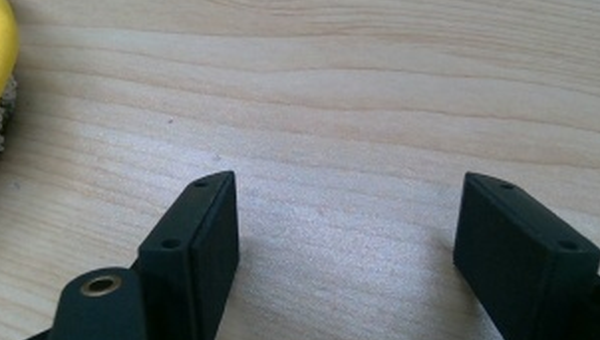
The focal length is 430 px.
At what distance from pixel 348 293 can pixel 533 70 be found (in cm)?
9.8

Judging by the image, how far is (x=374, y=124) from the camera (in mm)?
130

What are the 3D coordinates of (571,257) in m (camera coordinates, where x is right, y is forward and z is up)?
(0.040, 0.062, -0.013)

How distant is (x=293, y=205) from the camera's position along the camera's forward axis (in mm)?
116

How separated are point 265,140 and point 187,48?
0.046 meters

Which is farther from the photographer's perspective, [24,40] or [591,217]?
[24,40]

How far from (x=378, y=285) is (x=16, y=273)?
90 mm

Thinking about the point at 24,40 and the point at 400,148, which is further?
the point at 24,40

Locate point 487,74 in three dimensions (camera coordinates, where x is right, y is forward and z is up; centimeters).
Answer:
(6.1, 14.0, 3.1)

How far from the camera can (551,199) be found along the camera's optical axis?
11.6cm

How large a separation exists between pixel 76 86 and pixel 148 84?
0.023 meters

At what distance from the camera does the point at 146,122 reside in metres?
0.132

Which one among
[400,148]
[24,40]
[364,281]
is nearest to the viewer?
[364,281]

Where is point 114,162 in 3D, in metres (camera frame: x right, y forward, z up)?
(-0.053, 0.124, 0.002)

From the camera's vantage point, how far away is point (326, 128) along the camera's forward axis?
13.0cm

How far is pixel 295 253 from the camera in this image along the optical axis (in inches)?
4.30

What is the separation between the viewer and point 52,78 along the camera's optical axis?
0.141 meters

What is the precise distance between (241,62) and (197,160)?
39 millimetres

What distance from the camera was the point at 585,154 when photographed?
4.88 inches

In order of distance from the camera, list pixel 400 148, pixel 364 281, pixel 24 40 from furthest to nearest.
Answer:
pixel 24 40 → pixel 400 148 → pixel 364 281

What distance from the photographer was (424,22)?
0.153 m
